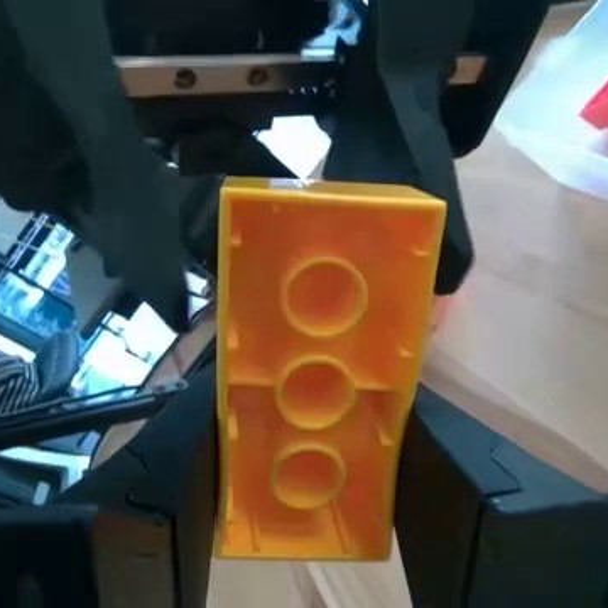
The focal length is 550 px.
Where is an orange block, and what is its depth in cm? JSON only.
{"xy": [328, 245], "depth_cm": 7.9}
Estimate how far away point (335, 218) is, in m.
0.08
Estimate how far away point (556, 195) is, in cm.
39.1
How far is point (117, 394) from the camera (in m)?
0.57
